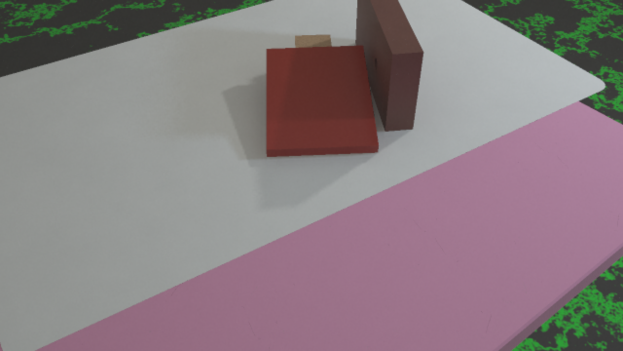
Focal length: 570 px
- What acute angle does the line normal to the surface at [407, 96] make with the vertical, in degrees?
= 90
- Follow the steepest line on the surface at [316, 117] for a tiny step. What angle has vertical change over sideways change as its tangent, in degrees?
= 9
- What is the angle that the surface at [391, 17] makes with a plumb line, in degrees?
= 90
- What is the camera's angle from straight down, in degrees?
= 47
